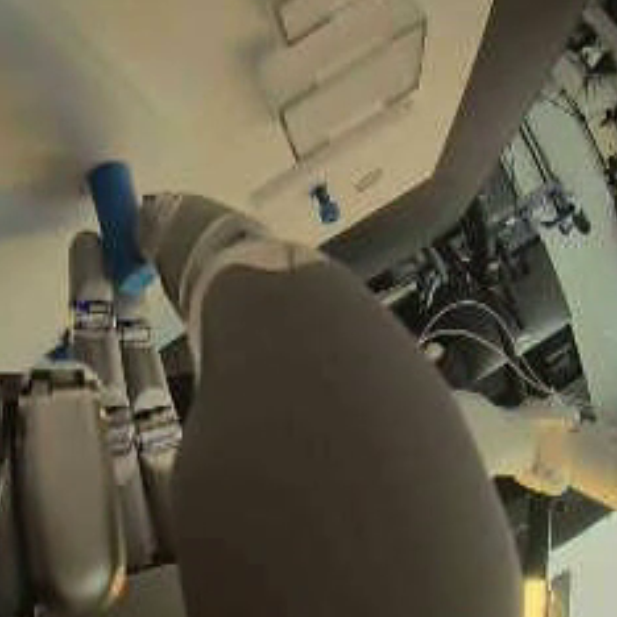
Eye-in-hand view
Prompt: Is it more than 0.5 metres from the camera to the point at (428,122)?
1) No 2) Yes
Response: 1) No

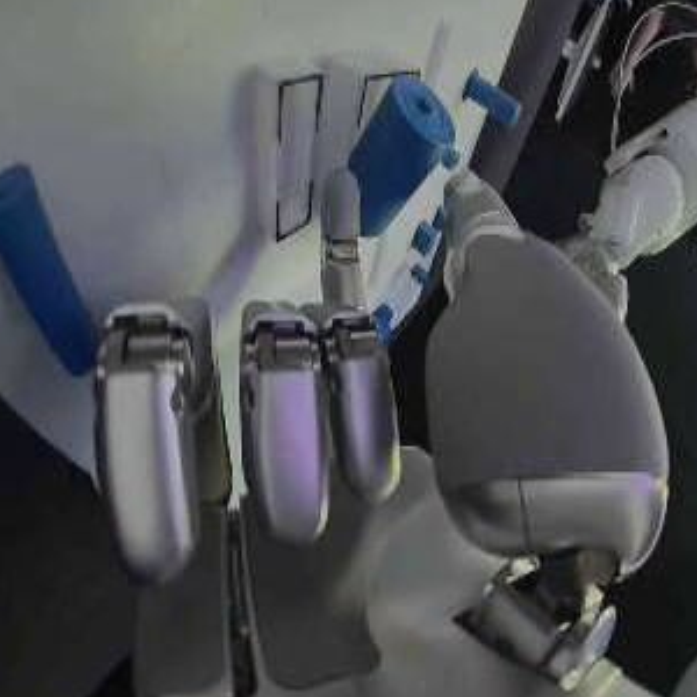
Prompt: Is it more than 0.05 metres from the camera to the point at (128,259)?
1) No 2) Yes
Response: 2) Yes

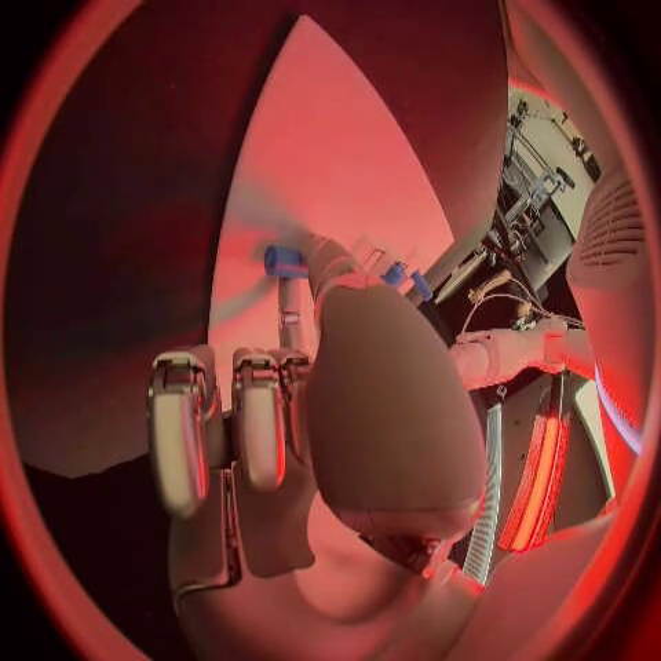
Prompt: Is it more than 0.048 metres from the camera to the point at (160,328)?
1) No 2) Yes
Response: 2) Yes

